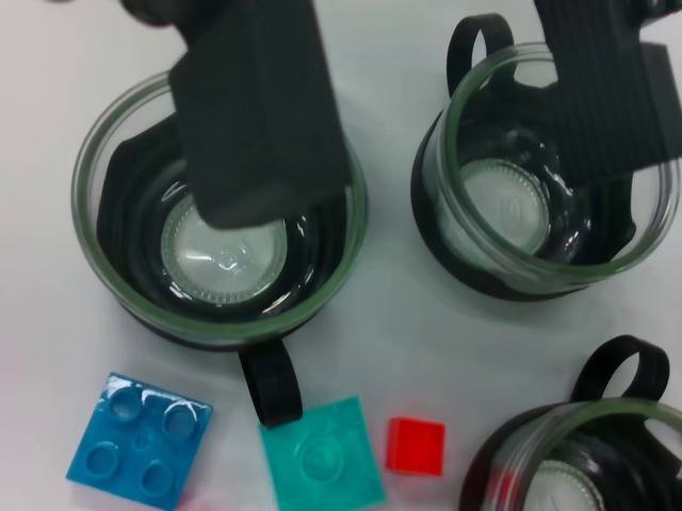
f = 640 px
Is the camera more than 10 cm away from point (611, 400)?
yes
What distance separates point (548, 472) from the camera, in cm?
Depth: 21 cm.
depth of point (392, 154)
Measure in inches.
9 in or so.
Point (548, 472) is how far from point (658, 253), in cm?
approx 9 cm
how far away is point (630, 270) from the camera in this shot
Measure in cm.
About 24 cm from the camera.
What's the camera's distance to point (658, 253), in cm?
It's 24 cm away.
